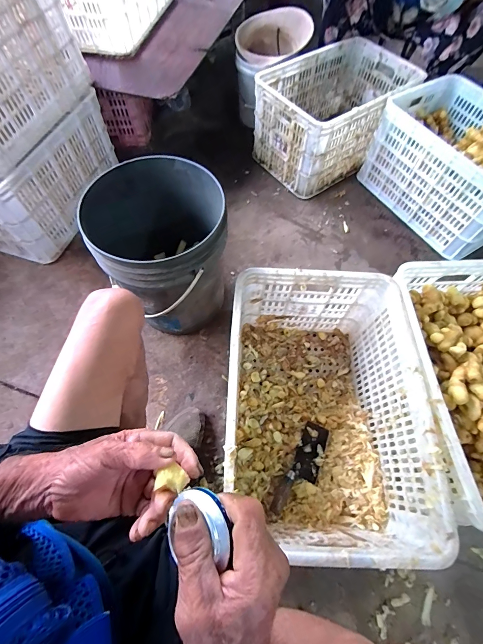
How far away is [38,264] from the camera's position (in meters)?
1.02

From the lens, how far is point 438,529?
47.5cm

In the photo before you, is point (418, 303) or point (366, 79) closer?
point (418, 303)

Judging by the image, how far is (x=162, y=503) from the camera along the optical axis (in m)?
0.28

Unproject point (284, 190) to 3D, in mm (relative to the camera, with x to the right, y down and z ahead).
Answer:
(171, -527, 1204)

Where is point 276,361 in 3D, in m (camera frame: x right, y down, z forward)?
(0.100, 0.113, 0.856)

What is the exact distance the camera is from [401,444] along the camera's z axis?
599 millimetres

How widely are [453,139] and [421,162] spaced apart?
1.042ft

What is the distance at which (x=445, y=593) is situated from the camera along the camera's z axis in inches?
25.67

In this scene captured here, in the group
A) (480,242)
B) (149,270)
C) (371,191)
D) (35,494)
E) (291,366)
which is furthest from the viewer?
(371,191)

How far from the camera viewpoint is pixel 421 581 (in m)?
0.66

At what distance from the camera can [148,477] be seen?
31.3 centimetres

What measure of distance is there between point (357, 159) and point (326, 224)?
337 millimetres

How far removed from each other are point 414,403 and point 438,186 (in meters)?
0.80

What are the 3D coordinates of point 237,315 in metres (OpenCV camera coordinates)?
(-0.009, -0.014, 0.612)

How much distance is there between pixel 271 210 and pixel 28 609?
1.16 metres

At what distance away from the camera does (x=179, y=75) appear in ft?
3.30

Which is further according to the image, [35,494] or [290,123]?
[290,123]

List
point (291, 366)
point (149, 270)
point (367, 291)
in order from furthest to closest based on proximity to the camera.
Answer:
1. point (291, 366)
2. point (367, 291)
3. point (149, 270)

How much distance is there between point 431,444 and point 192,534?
46.8 centimetres

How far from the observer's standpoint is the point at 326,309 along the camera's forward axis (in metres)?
0.80

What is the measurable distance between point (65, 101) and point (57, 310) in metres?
0.63

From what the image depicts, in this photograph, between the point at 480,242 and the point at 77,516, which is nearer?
the point at 77,516
